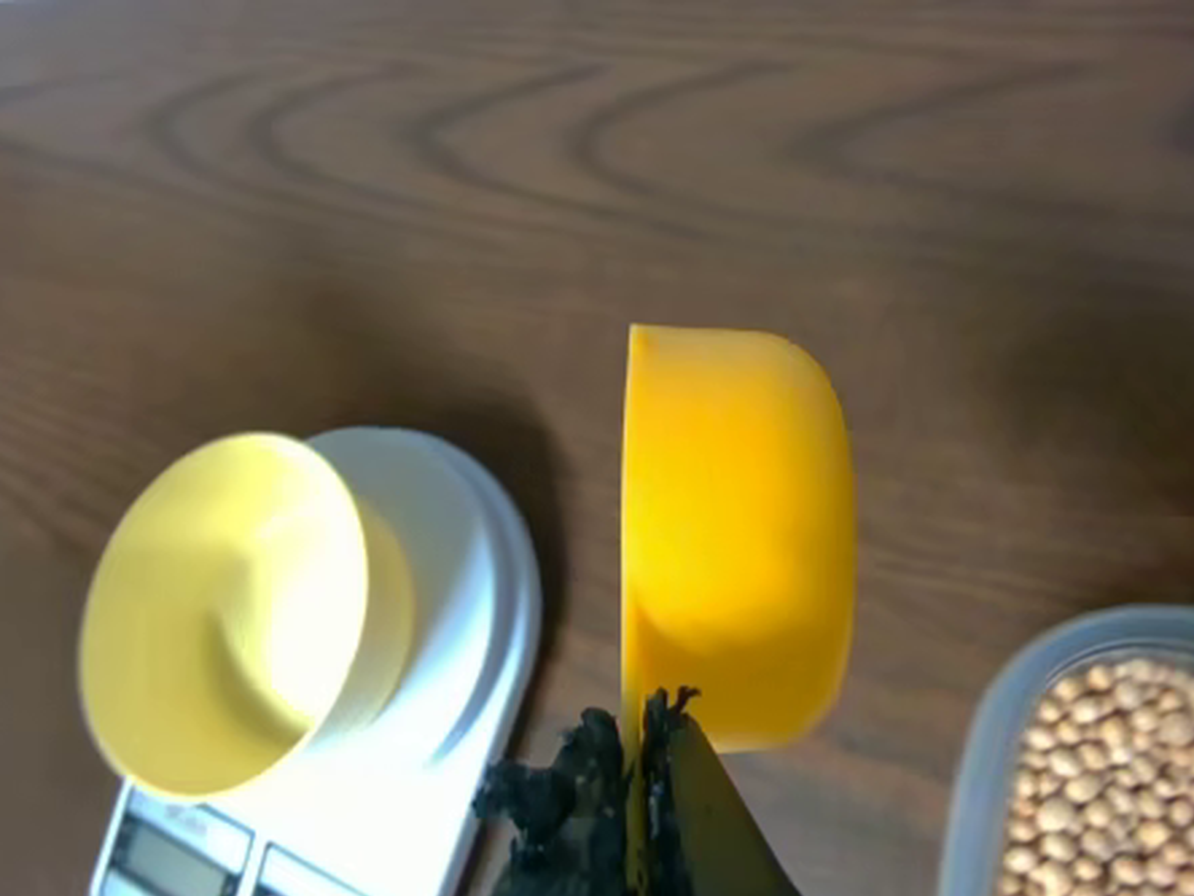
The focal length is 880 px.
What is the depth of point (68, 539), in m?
0.434
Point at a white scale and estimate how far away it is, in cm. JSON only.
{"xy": [289, 875], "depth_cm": 31.3}
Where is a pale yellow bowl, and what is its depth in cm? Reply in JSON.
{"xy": [248, 609], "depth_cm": 32.8}
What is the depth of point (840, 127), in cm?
35.1
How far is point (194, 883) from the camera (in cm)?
32.9
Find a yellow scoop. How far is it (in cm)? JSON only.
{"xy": [738, 472], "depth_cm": 11.1}
